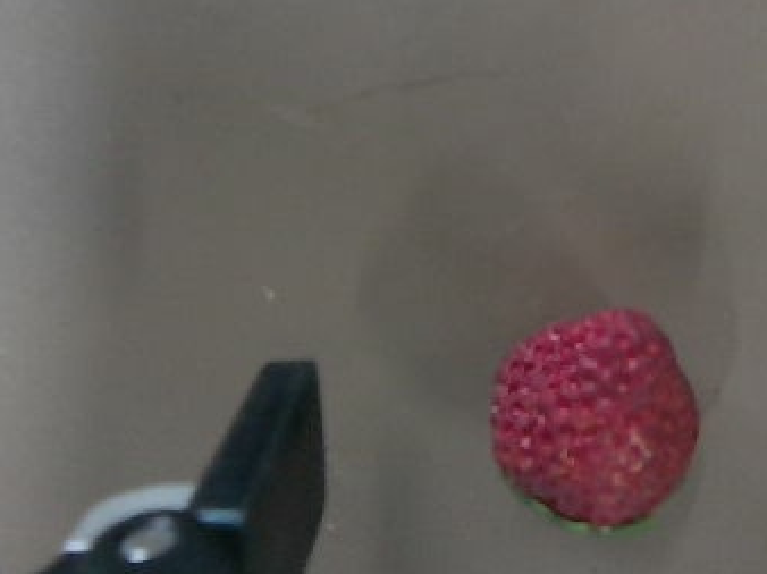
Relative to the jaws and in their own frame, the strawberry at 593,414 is 0.4 cm to the left, 0.0 cm down and 0.6 cm back.
